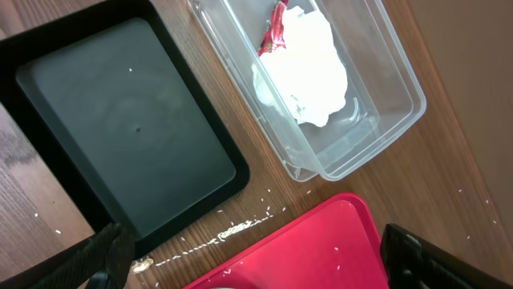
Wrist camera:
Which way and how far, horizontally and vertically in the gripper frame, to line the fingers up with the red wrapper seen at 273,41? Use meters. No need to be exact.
right 0.02 m; up 0.04 m
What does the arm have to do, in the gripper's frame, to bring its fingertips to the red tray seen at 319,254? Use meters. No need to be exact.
right 0.10 m; down 0.26 m; forward 0.22 m
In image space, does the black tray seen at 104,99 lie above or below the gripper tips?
above
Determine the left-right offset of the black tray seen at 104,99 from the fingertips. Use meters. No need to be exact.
left 0.19 m
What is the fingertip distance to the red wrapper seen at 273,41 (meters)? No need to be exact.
0.32 m
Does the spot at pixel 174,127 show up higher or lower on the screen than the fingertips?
higher
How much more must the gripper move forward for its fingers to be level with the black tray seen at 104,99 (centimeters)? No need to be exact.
24 cm
